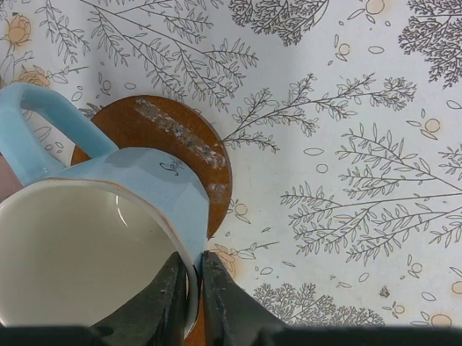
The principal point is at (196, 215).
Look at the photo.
How far is the light blue cup from the fingertips along the camera's axes (x right, y down, z forward)? Express x, y, z in mm as the signed offset from the fingertips to it.
-50, -11, 23
